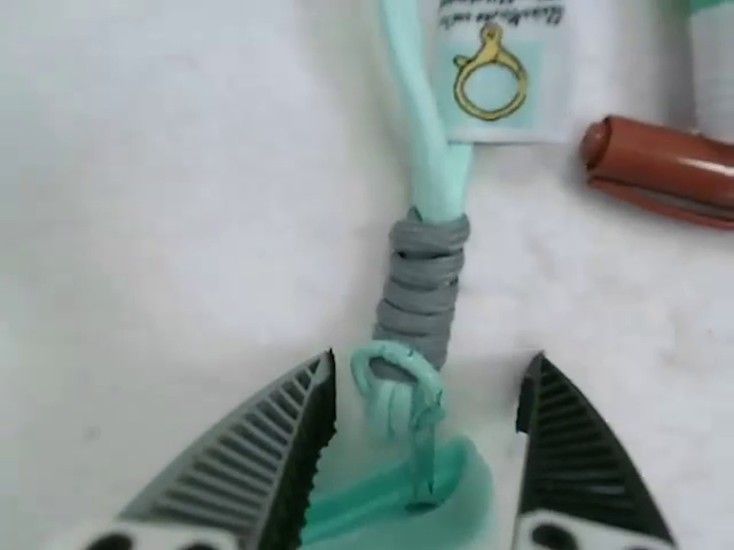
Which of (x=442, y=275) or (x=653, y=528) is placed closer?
(x=653, y=528)

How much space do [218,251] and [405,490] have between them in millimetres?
82

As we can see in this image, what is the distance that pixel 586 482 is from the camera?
0.086 meters

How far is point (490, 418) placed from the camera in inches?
5.60

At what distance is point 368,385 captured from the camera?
0.135m

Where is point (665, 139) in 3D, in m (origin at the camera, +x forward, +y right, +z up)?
(0.110, 0.063, 0.029)

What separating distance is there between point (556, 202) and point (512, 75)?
3.2 cm

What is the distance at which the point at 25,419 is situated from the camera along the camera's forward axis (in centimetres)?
16.3

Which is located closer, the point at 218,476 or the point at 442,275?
the point at 218,476

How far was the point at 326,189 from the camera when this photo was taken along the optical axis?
0.133 metres

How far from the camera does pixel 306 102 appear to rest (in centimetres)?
12.9

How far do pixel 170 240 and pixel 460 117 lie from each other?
0.274 feet

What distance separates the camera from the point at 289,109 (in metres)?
0.129

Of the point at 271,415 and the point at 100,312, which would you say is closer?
the point at 271,415

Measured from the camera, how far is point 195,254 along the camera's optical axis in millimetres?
143

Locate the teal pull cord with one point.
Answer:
(422, 281)

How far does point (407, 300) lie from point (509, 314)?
28 millimetres

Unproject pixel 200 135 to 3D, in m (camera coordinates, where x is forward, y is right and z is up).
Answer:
(0.134, -0.044, 0.037)
